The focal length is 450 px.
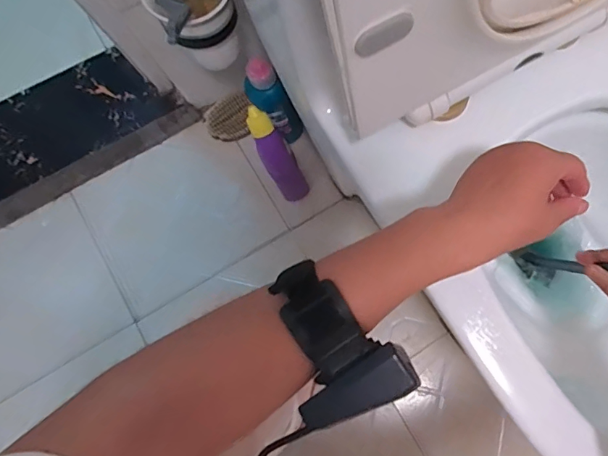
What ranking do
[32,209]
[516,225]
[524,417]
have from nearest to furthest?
[516,225] → [524,417] → [32,209]

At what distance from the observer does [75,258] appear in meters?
0.892

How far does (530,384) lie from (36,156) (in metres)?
0.823

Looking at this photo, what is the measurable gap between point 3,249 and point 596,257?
905mm

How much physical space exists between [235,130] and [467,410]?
63.7cm

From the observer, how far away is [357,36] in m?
0.253

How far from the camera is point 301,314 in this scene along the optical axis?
0.274 meters

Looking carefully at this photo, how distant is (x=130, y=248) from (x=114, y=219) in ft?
0.194

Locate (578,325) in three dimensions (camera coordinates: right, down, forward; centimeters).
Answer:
(34.5, 12.3, 52.2)

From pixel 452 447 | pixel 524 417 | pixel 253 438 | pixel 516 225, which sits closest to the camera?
pixel 516 225

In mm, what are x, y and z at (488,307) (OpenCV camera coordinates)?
(169, 72, 393)

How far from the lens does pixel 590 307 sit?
20.80 inches

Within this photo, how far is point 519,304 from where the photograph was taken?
21.44 inches

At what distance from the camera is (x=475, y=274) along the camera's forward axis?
395mm

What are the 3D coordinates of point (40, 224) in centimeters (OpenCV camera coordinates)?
(-43.7, -1.0, 87.1)

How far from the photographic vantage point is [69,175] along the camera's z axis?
84.3cm

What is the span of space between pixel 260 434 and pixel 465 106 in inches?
13.18

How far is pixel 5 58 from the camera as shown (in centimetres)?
104.9

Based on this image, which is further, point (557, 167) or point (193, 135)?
point (193, 135)

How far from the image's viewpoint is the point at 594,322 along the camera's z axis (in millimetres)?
519

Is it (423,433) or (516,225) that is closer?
(516,225)

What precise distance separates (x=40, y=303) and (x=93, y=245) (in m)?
0.133
